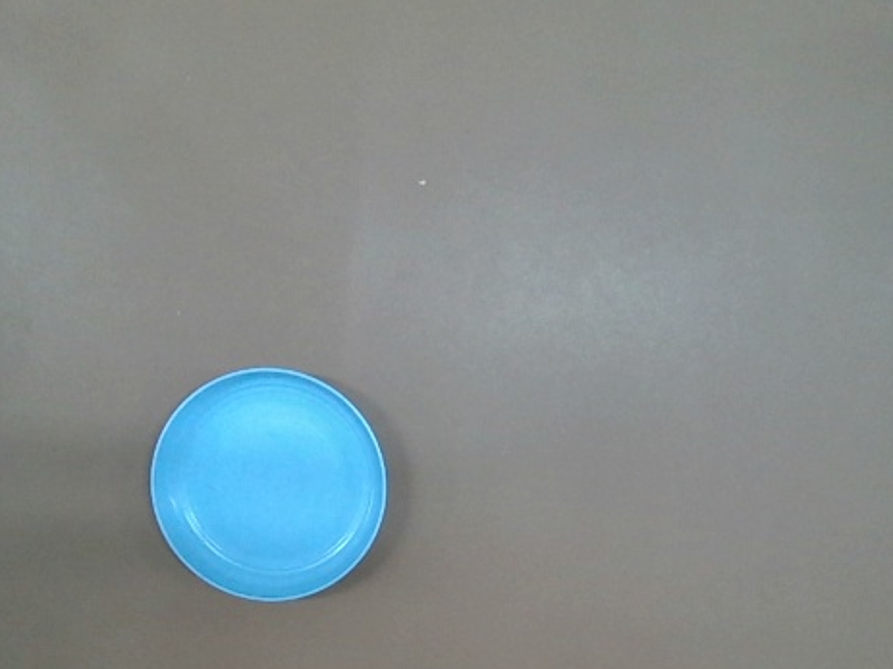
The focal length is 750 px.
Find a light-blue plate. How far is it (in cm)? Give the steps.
Pixel: (267, 469)
Endpoints: (151, 484), (384, 484)
Size in the image = 384 − 151 = 233 px
Actual size ≈ 19.8 cm
Depth = focal length × actual size ÷ size in the image = 750 × 19.8 ÷ 233 = 63.7 cm
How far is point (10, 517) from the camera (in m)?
0.654
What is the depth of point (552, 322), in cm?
63.1
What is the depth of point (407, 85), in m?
0.611
